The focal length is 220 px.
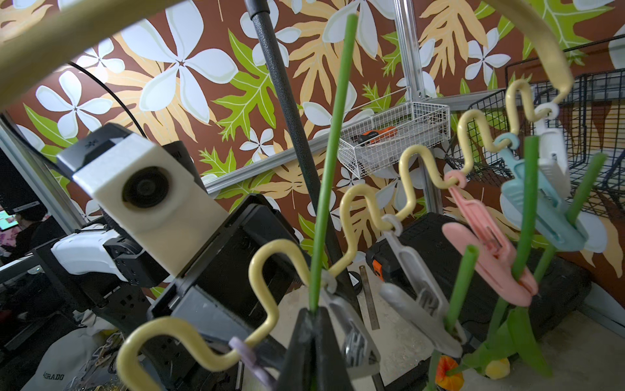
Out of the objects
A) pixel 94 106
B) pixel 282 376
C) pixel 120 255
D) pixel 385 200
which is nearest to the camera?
pixel 282 376

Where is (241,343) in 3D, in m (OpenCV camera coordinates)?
(-0.033, 0.065, 0.103)

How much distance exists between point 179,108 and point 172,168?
0.568m

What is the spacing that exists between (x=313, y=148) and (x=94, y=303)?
1.789ft

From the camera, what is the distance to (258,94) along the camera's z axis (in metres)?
0.599

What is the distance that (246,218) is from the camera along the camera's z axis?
0.510 feet

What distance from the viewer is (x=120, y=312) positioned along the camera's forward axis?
0.382 meters

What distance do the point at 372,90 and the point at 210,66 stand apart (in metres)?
0.452

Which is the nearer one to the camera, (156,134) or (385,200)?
(156,134)

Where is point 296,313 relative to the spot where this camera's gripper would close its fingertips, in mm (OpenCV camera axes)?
(-46, 279, 558)

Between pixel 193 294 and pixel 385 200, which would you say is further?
pixel 385 200

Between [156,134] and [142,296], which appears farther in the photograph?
[156,134]

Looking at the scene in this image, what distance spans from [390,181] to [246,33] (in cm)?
58.8

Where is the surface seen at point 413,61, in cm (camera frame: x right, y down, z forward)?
(29.4, -35.8, 63.1)

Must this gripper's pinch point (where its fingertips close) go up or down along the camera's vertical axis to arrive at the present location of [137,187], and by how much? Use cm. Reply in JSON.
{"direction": "up", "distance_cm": 5.4}

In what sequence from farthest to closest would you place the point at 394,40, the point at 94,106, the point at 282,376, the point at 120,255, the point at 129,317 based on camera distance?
1. the point at 394,40
2. the point at 94,106
3. the point at 129,317
4. the point at 120,255
5. the point at 282,376

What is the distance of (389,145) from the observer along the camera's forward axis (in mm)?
555

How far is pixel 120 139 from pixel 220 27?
587mm

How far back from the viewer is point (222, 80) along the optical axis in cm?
57.3

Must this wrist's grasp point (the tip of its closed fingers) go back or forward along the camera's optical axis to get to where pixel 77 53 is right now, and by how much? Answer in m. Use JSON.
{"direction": "back", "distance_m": 0.037}

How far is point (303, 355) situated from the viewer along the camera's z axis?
0.069 meters

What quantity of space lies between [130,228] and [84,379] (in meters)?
0.976

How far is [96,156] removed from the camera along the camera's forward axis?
9.5cm

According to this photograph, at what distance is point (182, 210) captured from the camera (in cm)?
13.0

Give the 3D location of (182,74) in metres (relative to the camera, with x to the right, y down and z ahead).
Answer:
(-0.325, -0.282, 0.552)

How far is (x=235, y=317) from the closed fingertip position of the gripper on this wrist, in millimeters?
45

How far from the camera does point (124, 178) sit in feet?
0.314
